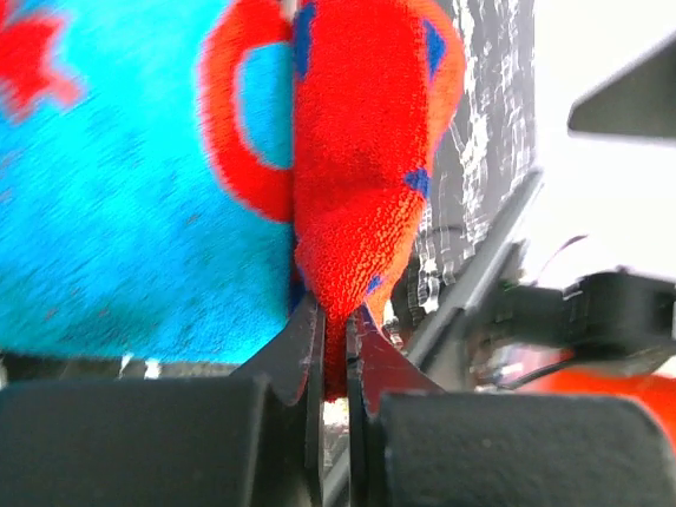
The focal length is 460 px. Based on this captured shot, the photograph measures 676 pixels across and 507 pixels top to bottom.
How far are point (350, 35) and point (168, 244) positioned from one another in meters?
0.084

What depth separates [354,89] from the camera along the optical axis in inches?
5.44

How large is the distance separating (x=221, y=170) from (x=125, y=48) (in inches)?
1.72

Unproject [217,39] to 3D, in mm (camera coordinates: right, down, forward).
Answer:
(-37, -67, 142)

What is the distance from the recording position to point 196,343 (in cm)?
14.1

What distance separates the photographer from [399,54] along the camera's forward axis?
13.6 cm

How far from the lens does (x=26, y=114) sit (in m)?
0.102

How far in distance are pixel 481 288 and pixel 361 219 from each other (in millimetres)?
323

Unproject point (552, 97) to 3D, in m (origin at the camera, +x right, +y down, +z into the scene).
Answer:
(0.297, -0.216, 0.626)

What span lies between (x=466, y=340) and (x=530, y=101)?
1.099 ft

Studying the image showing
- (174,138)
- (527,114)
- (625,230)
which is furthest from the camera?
(625,230)

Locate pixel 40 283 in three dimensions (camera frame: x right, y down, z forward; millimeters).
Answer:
(-69, 7, 106)

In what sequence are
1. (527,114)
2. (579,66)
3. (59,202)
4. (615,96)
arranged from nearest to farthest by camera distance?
1. (59,202)
2. (615,96)
3. (527,114)
4. (579,66)

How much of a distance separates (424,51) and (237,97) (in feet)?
0.201

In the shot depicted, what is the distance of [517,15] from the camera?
1.531ft

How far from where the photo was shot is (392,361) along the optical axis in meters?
0.091

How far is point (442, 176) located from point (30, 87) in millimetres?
272

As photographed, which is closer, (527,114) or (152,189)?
(152,189)

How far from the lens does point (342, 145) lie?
0.451 feet

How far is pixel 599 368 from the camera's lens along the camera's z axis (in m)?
0.377

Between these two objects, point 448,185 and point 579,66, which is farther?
point 579,66

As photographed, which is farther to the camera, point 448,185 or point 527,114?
point 527,114

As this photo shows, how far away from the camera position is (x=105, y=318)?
11.9 centimetres
